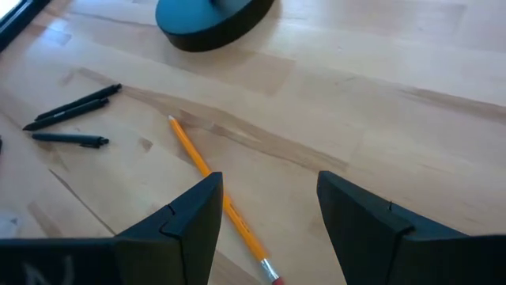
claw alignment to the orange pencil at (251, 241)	11mm to the left, 74mm down
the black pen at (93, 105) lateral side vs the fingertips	left
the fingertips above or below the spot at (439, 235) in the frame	above
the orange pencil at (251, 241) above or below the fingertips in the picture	below
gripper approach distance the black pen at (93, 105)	216mm
